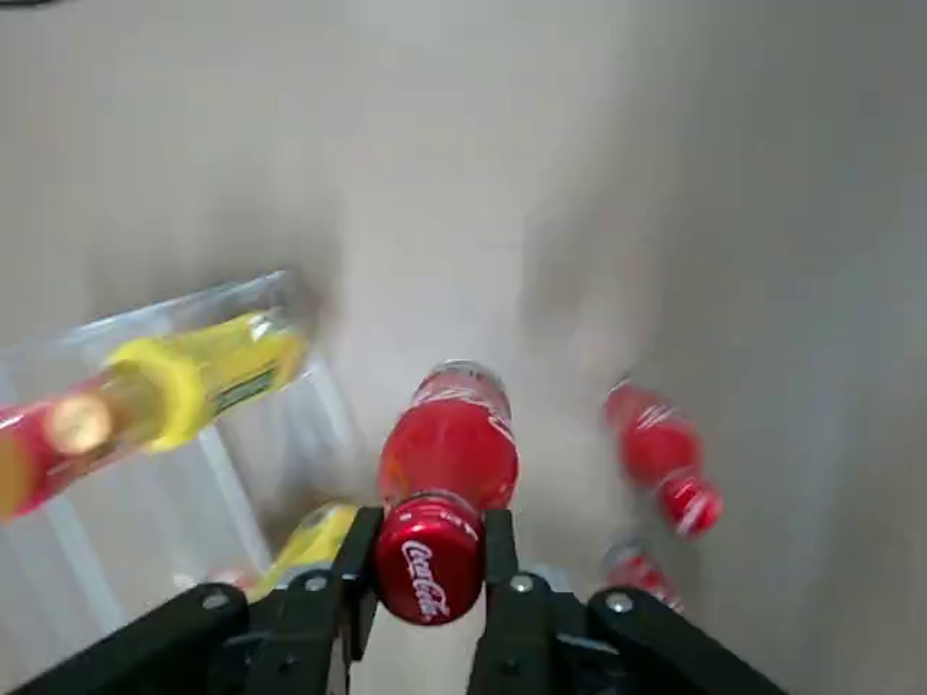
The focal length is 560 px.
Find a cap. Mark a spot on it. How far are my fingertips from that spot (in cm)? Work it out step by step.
Where the fingertips would meet: pixel (436, 537), depth ≈ 15.6 cm
Cap: pixel (429, 543), depth ≈ 12.8 cm
Forward = object depth − fingertip depth = 12.8 − 15.6 = -2.8 cm
Right of the fingertips ≈ 0.0 cm
Down from the fingertips ≈ -0.8 cm
Straight-line distance = √(forward² + right² + down²) = √((-2.8)² + 0.0² + (-0.8)²) = 2.9 cm
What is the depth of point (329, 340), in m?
0.511
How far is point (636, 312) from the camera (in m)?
0.468
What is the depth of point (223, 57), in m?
0.472
